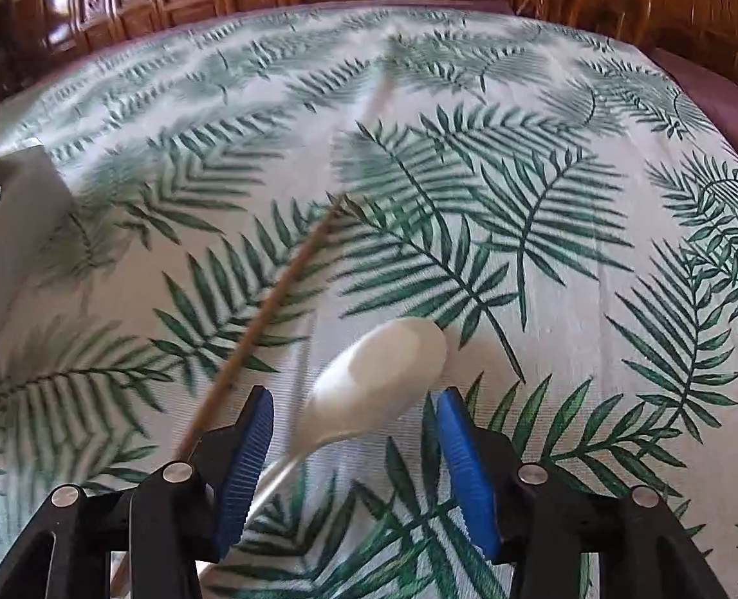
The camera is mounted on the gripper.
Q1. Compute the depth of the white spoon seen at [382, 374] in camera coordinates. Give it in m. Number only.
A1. 0.124

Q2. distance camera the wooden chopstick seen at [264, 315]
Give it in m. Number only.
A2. 0.158

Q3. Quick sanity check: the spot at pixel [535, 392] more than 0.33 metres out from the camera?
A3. no

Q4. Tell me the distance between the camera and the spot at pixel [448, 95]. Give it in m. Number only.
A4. 0.264

